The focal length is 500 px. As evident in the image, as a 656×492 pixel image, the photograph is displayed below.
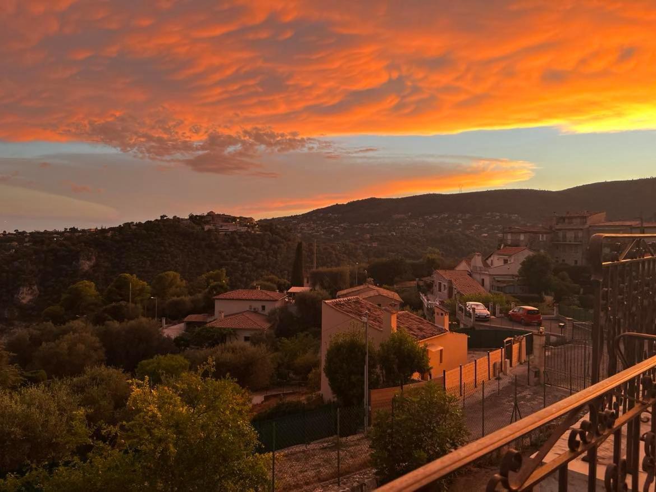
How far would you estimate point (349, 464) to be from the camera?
41.4 ft

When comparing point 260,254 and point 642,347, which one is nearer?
point 642,347

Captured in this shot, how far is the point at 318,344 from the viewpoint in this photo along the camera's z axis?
100 feet

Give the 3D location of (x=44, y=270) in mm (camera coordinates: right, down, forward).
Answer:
(-30918, 2667, 54001)

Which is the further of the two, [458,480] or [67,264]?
[67,264]

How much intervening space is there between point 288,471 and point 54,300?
45170 millimetres

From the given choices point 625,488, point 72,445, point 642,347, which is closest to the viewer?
point 625,488

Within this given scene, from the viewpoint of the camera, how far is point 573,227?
1880 inches

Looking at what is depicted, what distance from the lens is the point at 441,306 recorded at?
36.1 metres

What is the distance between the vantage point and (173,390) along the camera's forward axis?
1207cm

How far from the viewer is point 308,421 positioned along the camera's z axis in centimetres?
1414

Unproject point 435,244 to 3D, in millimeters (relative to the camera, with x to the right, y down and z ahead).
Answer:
(16216, -287, 74750)

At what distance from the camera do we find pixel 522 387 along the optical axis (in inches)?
674

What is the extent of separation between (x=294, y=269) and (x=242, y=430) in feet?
133

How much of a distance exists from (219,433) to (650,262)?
8.32 meters

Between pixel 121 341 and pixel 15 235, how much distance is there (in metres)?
51.3

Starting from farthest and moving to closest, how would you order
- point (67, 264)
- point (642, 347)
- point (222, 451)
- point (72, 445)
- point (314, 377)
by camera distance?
point (67, 264) > point (314, 377) > point (72, 445) > point (222, 451) > point (642, 347)

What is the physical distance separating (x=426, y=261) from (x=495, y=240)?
27.2m

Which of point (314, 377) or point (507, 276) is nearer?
point (314, 377)

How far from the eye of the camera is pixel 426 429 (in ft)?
35.9

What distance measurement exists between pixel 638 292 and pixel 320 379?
64.2ft

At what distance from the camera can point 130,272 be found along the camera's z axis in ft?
180

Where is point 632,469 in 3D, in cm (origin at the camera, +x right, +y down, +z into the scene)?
(167, 123, 272)
